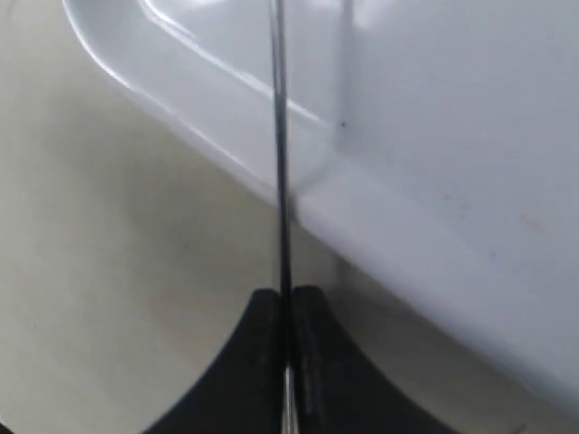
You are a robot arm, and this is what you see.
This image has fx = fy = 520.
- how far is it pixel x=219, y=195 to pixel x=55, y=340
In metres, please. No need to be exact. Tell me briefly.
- Between pixel x=219, y=195 and pixel x=55, y=340, the distance is 0.13 metres.
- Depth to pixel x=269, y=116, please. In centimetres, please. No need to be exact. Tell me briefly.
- The depth of pixel x=269, y=116 is 11 centimetres.
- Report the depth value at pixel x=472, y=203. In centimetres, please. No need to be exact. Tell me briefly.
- The range from the camera to pixel x=472, y=203 is 9 centimetres.
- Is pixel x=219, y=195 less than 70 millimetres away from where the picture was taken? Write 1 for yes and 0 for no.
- 0
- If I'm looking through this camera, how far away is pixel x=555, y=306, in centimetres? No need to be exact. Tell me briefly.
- The depth of pixel x=555, y=306 is 9 centimetres.
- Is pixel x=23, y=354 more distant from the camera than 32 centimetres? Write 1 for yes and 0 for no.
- 0
